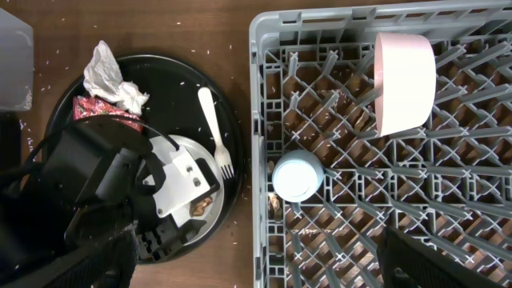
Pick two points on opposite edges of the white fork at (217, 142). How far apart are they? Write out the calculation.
Actual size ≈ 16.1 cm
Endpoints: (201, 88), (229, 178)
Apparent size = √((229 − 201)² + (178 − 88)²) = 94 px
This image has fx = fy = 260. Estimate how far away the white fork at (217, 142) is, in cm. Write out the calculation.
Distance = focal length × actual size / apparent size = 260 × 16.1 / 94 = 44.5 cm
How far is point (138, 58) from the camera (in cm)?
45.3
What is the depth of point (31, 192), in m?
0.20
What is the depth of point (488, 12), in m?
0.34
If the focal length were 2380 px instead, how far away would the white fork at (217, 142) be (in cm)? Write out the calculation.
Distance = focal length × actual size / apparent size = 2380 × 16.1 / 94 = 407.6 cm
